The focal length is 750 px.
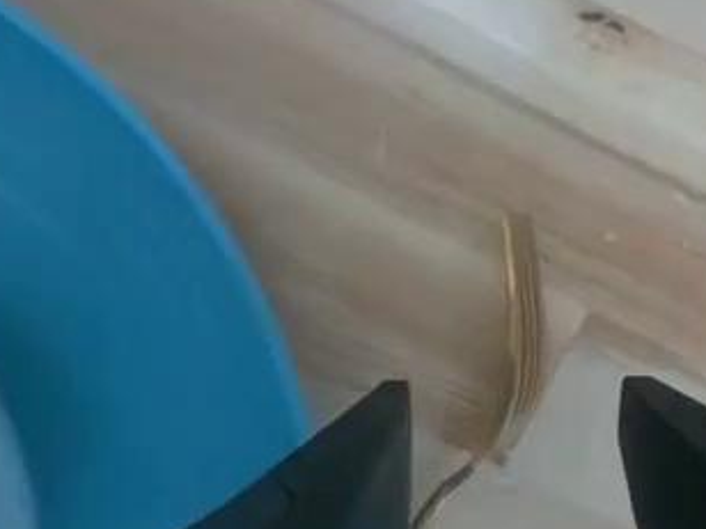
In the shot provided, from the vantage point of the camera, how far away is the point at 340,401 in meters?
0.178

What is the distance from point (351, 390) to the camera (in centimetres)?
17.7

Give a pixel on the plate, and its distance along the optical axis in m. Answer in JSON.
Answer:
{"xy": [10, 250], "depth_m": 0.177}

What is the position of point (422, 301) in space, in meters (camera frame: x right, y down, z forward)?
(0.017, 0.009, 0.172)

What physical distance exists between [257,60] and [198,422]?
0.082m

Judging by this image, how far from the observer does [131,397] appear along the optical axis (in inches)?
6.86

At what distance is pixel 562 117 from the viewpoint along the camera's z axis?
6.38 inches

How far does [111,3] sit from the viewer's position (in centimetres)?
17.3

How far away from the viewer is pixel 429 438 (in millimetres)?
176

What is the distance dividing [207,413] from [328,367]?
0.029 metres

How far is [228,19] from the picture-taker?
0.558 ft

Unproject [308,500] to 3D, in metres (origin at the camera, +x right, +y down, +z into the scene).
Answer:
(-0.004, 0.022, 0.068)

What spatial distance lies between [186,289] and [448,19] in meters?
0.082

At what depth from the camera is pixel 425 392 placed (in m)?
0.174
